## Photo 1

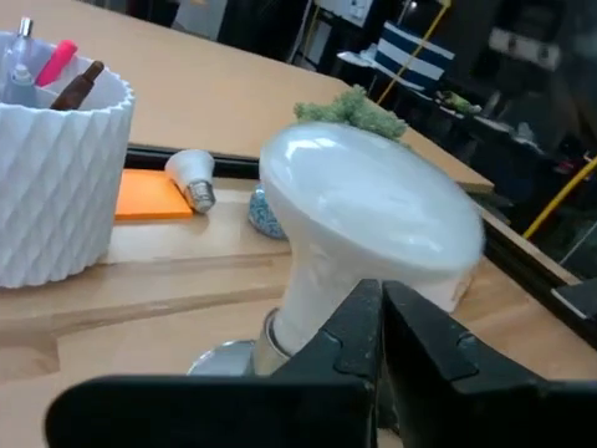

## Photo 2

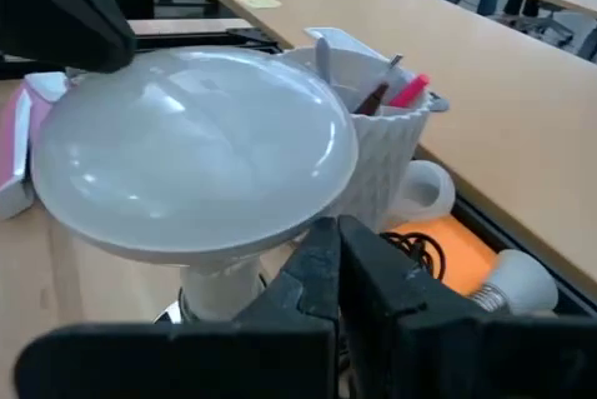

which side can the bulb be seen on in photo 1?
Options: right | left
left
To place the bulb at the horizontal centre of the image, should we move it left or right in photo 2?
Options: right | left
left
